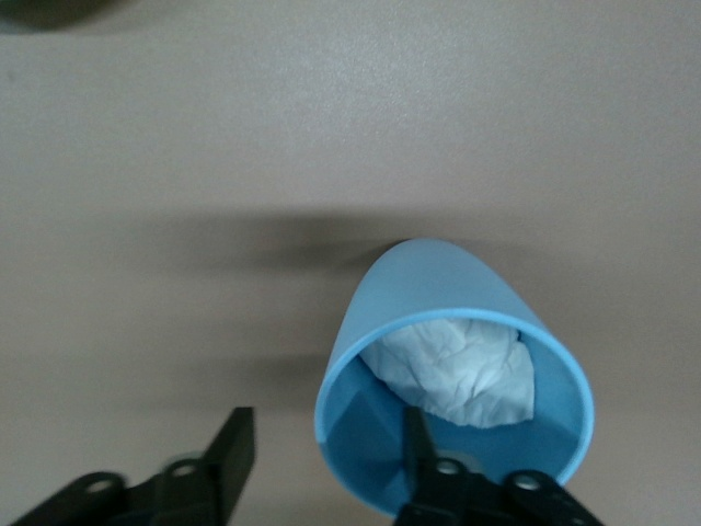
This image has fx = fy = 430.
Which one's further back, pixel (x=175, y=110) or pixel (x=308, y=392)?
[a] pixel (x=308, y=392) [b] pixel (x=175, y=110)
a

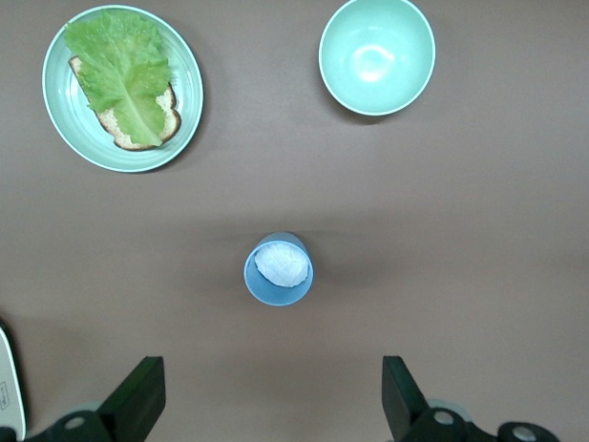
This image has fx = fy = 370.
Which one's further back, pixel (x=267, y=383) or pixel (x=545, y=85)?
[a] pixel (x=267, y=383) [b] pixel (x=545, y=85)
a

